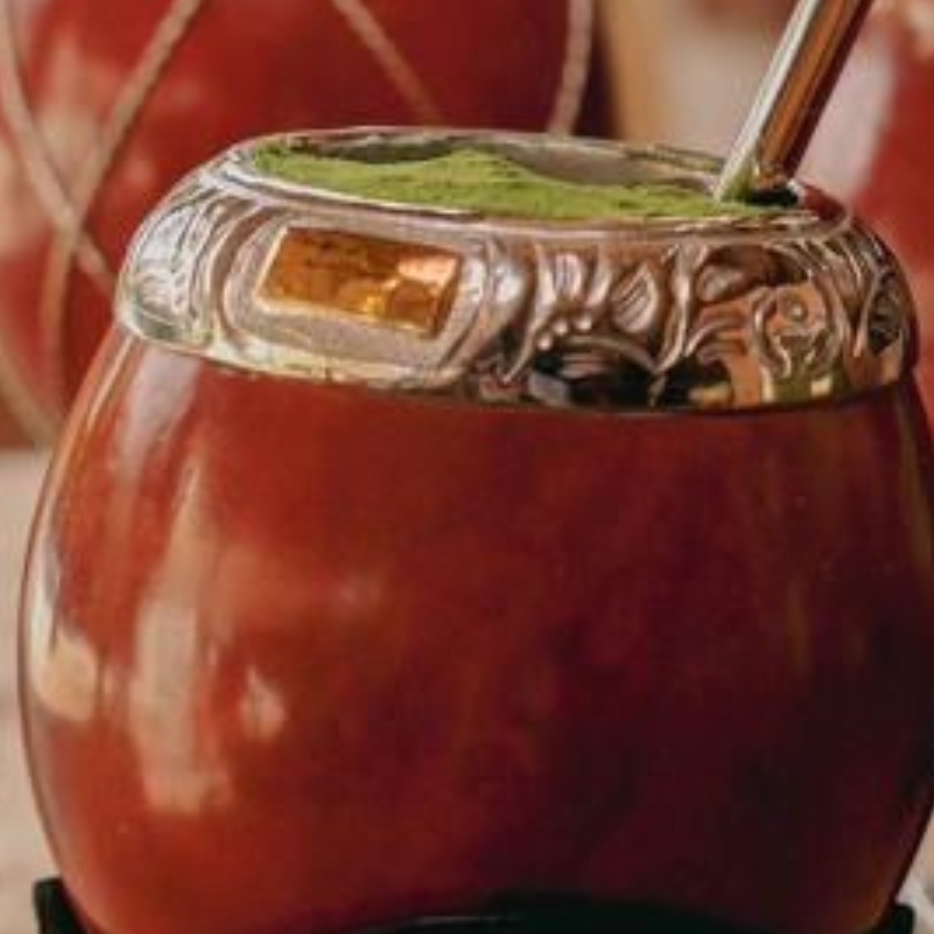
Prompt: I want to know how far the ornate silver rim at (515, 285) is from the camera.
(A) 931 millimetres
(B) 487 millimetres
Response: (B) 487 millimetres

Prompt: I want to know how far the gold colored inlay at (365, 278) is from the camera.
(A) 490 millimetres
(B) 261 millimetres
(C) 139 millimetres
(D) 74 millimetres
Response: (A) 490 millimetres

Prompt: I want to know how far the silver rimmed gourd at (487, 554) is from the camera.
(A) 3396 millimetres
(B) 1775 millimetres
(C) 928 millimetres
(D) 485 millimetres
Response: (D) 485 millimetres

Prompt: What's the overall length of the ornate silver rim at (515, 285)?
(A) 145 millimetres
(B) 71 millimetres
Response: (B) 71 millimetres

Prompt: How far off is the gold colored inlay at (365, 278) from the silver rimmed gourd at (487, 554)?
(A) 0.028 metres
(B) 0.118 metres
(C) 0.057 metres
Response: (A) 0.028 metres

